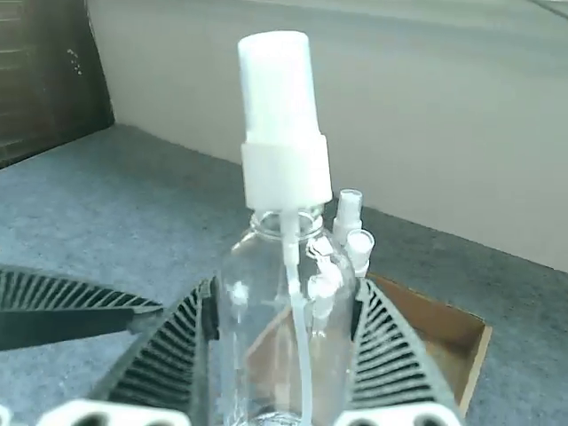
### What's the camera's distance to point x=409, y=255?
Roughly 463 millimeters.

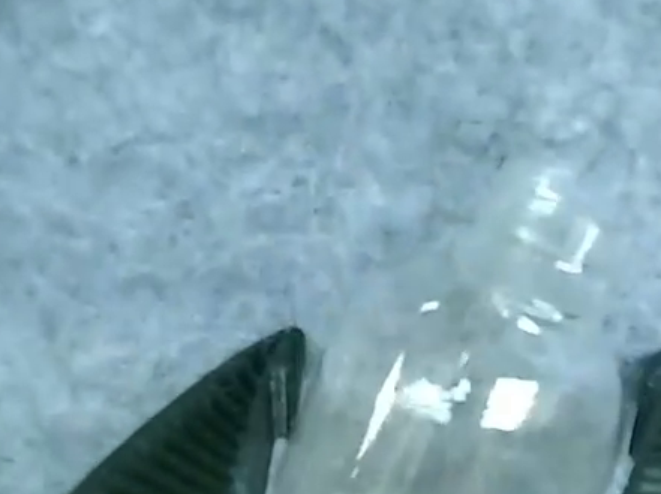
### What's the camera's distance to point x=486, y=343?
Roughly 105 millimeters.

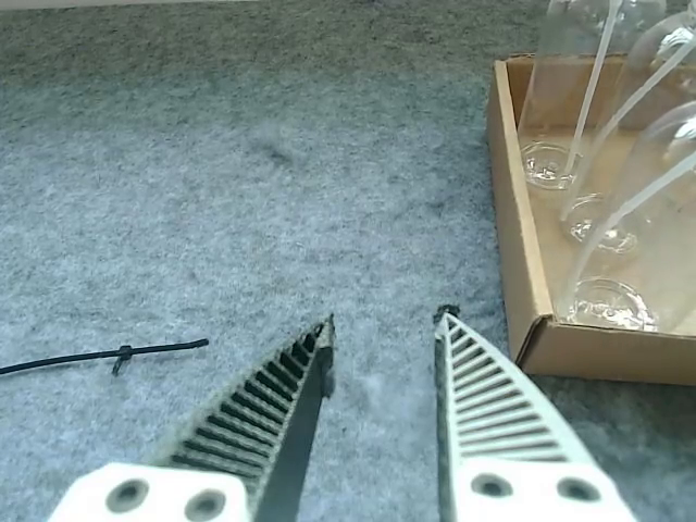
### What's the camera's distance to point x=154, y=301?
Roughly 217 millimeters.

